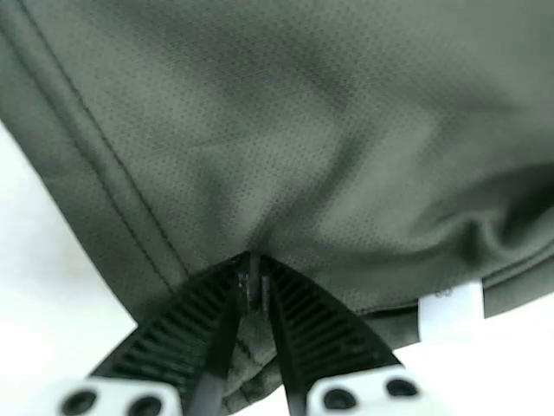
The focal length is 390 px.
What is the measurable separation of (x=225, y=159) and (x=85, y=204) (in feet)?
0.14

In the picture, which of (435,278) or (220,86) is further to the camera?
(435,278)

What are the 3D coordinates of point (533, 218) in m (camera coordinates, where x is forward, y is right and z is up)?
(0.121, 0.080, -0.004)

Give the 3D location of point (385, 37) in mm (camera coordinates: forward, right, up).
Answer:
(93, 26, 40)

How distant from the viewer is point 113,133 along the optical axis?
102 millimetres

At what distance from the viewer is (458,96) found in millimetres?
104

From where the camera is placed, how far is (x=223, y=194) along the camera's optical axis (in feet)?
0.35

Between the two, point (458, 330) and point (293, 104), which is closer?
point (293, 104)

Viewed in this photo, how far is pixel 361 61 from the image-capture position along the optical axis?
0.313ft

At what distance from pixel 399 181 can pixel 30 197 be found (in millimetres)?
106

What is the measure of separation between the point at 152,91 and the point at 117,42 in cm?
1.4

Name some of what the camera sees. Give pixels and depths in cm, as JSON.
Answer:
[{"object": "dark shirt", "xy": [330, 130], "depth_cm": 10.4}]

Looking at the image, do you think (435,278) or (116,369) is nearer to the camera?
(116,369)

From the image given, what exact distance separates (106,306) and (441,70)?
0.401 ft

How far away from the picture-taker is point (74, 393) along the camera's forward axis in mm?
69

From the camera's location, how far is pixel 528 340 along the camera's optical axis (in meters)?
0.14

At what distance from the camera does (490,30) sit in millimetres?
97

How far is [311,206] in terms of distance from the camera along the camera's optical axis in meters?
0.11
